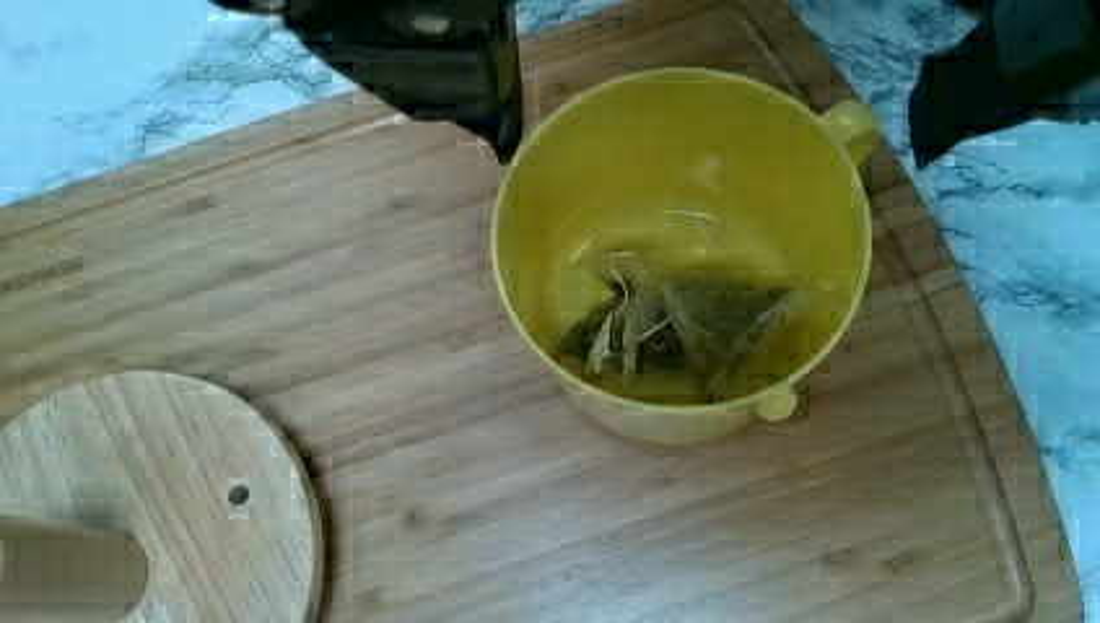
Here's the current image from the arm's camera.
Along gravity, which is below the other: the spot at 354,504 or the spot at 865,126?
spot at 354,504

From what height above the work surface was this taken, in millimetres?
311

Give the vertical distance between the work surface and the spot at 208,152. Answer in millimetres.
20

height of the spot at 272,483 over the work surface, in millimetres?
44

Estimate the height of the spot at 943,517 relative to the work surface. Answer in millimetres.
17

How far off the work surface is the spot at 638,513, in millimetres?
18

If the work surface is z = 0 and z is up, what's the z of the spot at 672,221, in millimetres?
35

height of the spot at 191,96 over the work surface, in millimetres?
0

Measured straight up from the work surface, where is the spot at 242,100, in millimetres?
0

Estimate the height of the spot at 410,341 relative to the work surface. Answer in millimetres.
20

